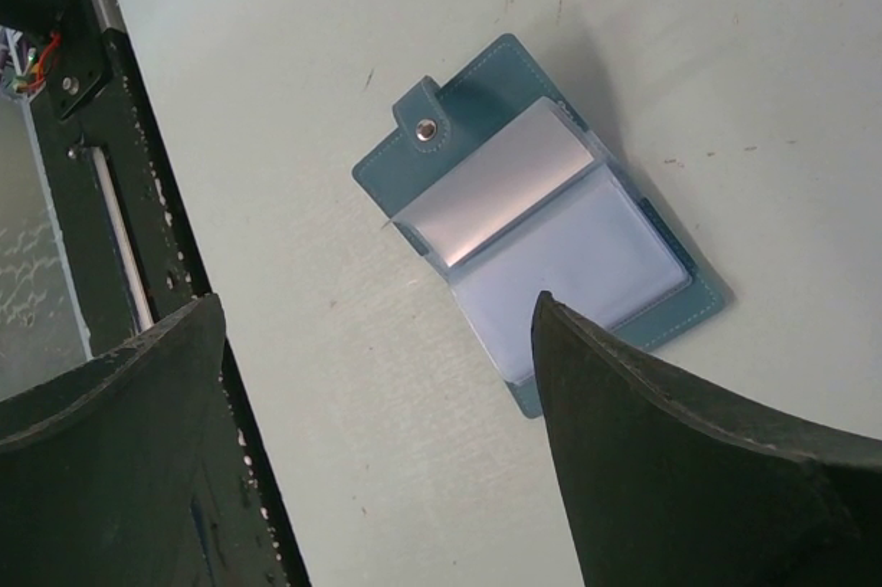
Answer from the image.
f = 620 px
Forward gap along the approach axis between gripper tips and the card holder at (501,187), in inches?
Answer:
5.0 in.
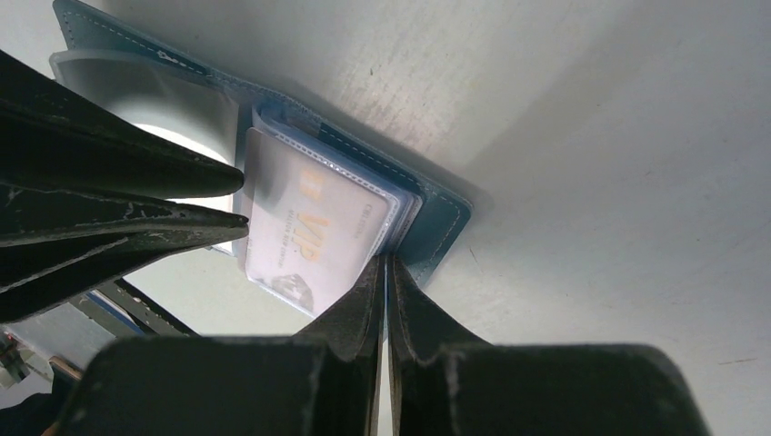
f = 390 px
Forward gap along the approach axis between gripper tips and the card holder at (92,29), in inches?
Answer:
2.4 in.
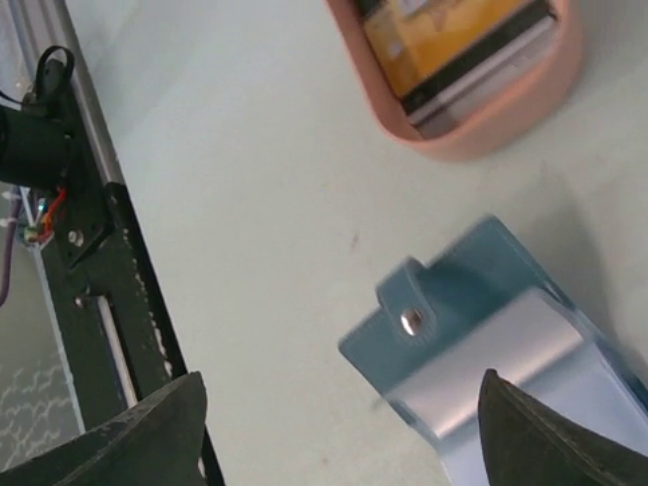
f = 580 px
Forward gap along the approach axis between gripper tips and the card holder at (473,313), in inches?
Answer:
3.3 in.
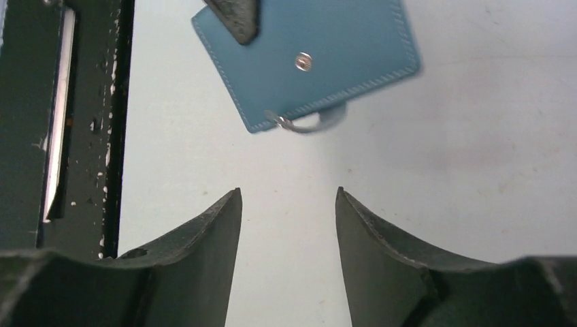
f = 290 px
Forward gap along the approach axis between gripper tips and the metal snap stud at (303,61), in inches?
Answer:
2.1 in.
